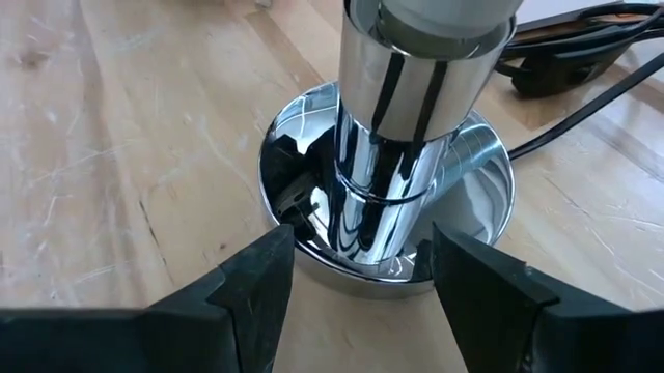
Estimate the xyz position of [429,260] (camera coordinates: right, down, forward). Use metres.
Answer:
(0.032, 0.024, 0.110)

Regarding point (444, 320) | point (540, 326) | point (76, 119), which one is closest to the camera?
point (540, 326)

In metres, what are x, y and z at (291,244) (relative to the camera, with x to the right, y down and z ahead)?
(-0.012, 0.016, 0.095)

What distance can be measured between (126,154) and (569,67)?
214 mm

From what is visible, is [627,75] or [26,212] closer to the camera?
[26,212]

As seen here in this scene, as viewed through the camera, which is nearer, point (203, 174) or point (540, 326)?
point (540, 326)

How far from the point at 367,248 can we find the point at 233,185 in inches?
2.57

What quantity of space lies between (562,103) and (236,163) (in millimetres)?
169

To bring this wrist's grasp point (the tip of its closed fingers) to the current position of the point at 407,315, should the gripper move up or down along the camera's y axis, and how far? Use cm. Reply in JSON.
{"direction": "down", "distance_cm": 2.6}

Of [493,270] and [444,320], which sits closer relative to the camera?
[493,270]

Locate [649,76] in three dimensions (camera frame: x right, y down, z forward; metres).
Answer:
(0.170, -0.059, 0.178)

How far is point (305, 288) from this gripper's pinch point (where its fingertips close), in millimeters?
28

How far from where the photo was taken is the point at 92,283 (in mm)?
117

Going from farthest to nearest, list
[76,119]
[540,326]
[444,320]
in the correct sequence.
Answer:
1. [76,119]
2. [444,320]
3. [540,326]

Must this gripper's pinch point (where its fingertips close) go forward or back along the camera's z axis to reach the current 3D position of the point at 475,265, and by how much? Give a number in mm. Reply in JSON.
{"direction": "back", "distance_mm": 31}

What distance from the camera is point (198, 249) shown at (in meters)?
0.125

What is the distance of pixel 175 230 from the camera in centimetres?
12.9

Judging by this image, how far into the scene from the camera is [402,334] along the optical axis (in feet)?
0.364

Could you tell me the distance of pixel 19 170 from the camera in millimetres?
142

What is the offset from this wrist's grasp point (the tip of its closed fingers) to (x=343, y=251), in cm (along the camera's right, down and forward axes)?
(-0.7, 0.3, 0.0)

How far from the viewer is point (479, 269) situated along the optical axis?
0.251ft

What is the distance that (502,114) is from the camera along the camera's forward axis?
0.553 feet

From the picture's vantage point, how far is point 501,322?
0.228ft

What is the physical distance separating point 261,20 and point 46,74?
0.395 ft

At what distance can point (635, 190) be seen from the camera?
145 millimetres

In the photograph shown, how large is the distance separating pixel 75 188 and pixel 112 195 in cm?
1.7

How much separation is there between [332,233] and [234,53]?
0.433 ft
